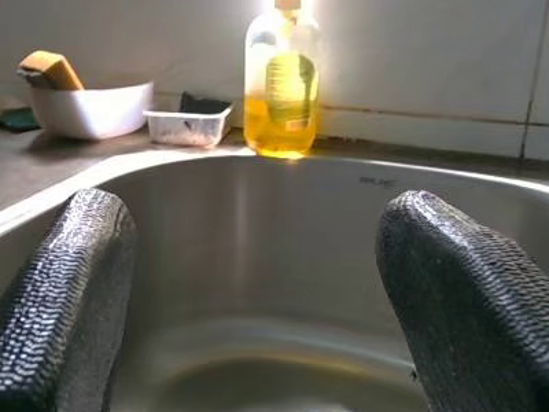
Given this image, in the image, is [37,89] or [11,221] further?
[37,89]

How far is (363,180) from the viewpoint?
510 millimetres

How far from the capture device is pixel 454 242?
0.083 m

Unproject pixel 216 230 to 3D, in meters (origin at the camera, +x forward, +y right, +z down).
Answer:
(0.520, -0.055, 0.022)

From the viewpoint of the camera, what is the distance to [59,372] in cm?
5.9

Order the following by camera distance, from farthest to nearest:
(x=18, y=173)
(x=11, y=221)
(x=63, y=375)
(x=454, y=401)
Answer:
(x=18, y=173) > (x=11, y=221) > (x=454, y=401) > (x=63, y=375)

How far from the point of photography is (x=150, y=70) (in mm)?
603

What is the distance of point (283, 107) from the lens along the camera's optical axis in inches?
19.58

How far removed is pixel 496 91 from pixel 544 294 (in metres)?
0.478

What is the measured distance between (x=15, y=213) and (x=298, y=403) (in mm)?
289

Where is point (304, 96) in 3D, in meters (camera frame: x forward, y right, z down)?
(0.498, 0.026, -0.098)

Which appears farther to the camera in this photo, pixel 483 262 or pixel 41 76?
pixel 41 76

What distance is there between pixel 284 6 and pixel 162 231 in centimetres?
22.5

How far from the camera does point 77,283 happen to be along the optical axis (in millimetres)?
68

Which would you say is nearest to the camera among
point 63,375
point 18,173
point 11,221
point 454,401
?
point 63,375

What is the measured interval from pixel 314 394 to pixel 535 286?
18.34 inches

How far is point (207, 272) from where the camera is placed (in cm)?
52.6

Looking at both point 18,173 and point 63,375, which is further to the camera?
point 18,173

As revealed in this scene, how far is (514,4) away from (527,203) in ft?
0.549

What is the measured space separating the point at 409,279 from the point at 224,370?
1.485ft

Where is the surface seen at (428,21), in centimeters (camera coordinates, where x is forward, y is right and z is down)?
(50.4, 13.7, -16.5)

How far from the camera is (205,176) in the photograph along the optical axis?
1.661 feet

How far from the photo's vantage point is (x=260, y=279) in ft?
1.783
